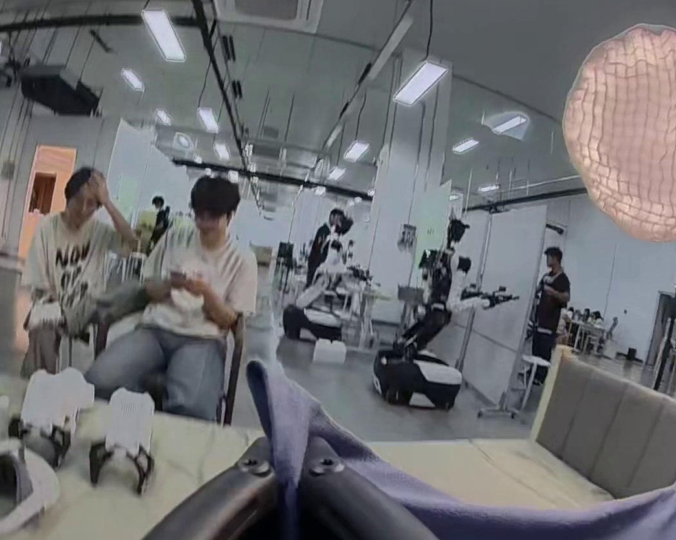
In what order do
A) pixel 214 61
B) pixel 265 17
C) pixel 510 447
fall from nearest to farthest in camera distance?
pixel 510 447 → pixel 265 17 → pixel 214 61

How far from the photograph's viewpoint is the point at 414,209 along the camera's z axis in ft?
20.601

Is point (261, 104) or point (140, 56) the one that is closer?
point (140, 56)

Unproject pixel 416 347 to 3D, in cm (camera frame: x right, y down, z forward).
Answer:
(64.8, 61.9, 290.4)

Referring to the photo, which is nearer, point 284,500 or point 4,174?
point 284,500

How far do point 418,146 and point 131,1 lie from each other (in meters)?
5.275

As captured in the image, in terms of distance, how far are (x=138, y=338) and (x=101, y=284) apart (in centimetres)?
51.1

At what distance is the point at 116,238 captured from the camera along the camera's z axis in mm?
1607

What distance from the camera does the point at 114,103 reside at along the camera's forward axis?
238.73 inches

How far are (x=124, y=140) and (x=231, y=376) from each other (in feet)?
21.736

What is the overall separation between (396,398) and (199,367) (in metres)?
1.906

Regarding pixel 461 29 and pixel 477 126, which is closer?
pixel 461 29

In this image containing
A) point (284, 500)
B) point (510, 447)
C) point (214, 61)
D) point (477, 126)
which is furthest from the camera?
point (477, 126)

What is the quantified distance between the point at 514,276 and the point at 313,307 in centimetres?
237.6

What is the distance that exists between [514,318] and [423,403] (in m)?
1.064

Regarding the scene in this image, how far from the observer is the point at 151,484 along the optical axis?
636 millimetres

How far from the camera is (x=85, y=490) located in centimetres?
53.1

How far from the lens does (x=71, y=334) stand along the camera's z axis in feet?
4.217

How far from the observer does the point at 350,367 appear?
3.512 meters

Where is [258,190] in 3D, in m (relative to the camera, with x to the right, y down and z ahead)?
(-1.618, -1.651, 7.341)

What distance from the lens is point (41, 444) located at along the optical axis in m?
0.577

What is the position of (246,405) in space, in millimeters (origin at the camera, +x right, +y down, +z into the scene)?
(-584, 886, 2227)

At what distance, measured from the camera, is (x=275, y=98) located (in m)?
7.280
